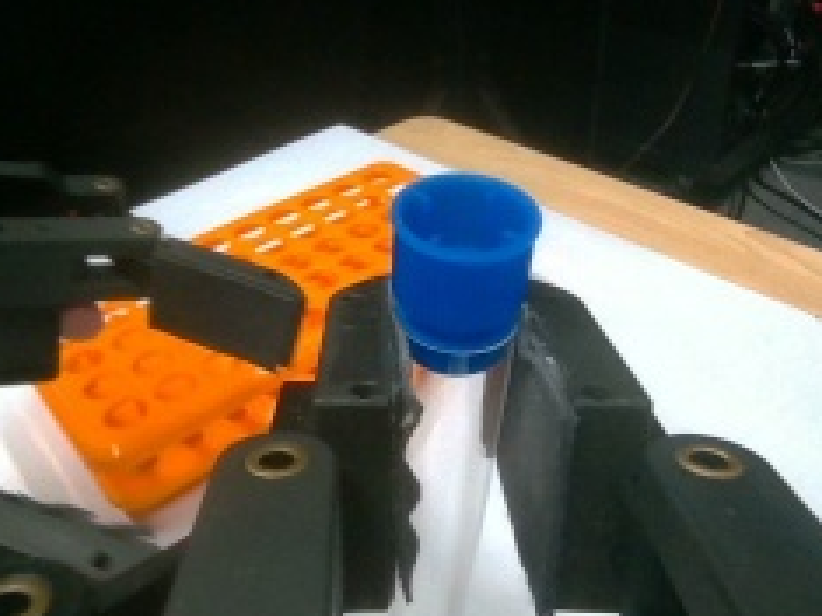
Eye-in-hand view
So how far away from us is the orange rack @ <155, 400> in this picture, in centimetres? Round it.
31 cm
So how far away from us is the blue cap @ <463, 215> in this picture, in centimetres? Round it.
7 cm
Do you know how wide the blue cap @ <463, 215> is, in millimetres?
12 mm
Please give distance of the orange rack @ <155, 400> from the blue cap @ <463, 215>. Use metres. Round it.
0.26 m
